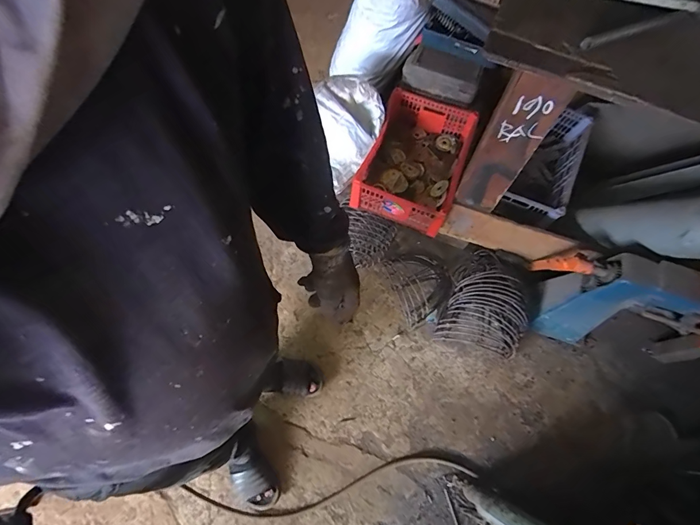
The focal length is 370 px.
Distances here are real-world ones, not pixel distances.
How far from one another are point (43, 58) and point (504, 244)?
50.00 inches

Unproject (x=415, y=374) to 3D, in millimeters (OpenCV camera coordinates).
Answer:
(215, 371, 1234)

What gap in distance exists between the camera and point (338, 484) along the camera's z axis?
1.104m

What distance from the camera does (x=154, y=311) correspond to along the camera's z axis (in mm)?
239

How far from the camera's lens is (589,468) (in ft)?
3.588

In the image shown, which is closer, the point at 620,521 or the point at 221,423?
the point at 221,423

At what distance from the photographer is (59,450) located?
254 mm

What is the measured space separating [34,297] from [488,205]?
44.18 inches

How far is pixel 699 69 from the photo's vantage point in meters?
0.722

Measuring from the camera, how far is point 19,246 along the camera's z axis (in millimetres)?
169

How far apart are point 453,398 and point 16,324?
121.6 centimetres

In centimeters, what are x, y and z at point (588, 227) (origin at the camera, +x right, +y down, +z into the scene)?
(71.9, -10.7, 112.9)

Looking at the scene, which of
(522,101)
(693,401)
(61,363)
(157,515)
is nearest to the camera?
(61,363)

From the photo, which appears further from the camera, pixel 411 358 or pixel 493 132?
pixel 411 358

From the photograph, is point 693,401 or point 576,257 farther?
point 693,401

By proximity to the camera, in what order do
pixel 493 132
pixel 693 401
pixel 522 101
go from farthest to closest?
1. pixel 693 401
2. pixel 493 132
3. pixel 522 101

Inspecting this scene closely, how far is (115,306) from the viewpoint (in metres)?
0.217

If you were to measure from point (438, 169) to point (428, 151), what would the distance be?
9.1 centimetres

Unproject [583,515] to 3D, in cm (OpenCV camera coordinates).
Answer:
(63.8, 69.3, 102.4)

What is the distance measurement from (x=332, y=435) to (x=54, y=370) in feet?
3.485

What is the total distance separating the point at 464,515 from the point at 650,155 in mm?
1285

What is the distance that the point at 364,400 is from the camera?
1194 mm

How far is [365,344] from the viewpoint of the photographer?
4.143ft
